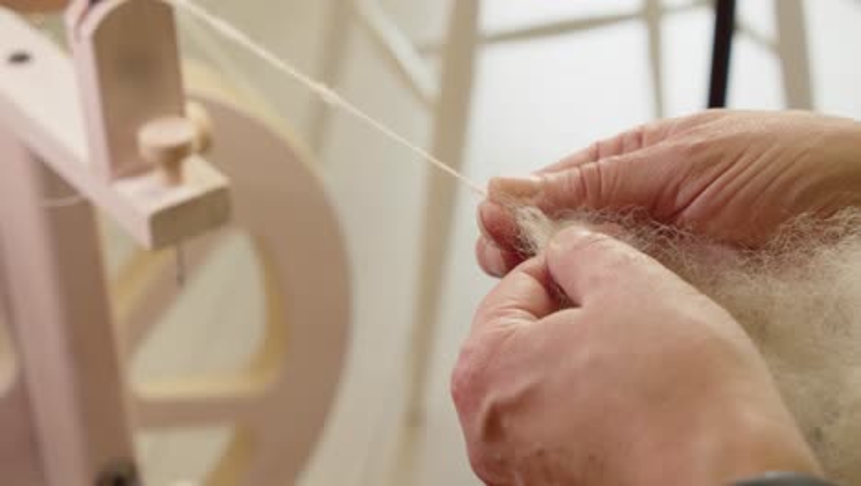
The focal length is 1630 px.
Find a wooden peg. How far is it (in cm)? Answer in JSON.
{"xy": [168, 144], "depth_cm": 59.3}
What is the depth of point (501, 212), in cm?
57.8
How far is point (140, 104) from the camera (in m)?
0.601
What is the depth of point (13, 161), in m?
0.672
